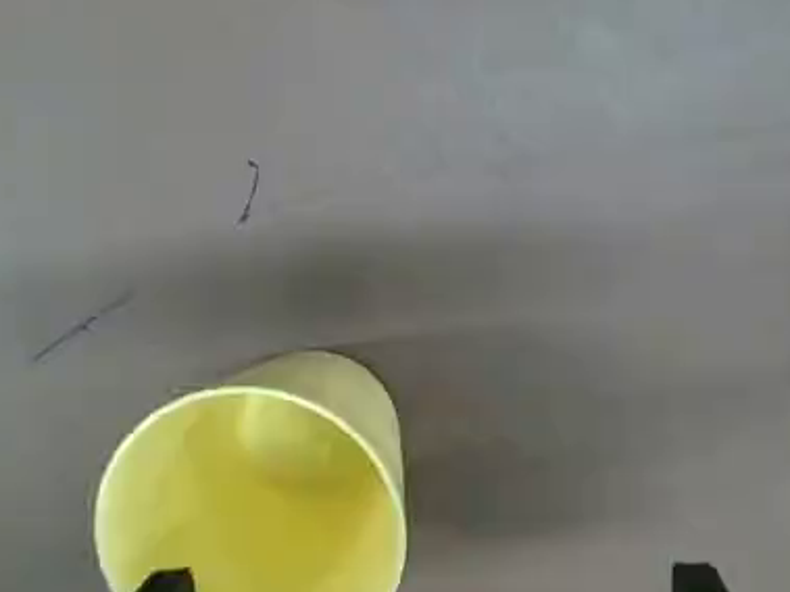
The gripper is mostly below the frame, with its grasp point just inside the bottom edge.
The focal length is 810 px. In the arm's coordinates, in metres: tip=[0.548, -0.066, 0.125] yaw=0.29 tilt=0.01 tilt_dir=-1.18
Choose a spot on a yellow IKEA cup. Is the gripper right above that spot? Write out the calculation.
Yellow IKEA cup: pixel (255, 515)
Where the gripper would land: (461, 402)
Error right in the image ≈ -0.065 m
Error up in the image ≈ -0.029 m
Image right, in the arm's axes = (cos(yaw), sin(yaw)) = (cos(0.29), sin(0.29)) = (0.958, 0.286)
Image up, in the arm's axes = (-sin(yaw), cos(yaw)) = (-0.286, 0.958)
Move = error right × image right + error up × image up = -0.065 × (0.958, 0.286) + (-0.029) × (-0.286, 0.958) = (-0.054, -0.046) m
New position = tip + move = (0.548, -0.066) + (-0.054, -0.046) = (0.494, -0.112) m
Distance to move = √((-0.054)² + (-0.046)²) = 0.071 m
Lined up (within 0.02 m)? 0.071 ≥ 0.02, so no
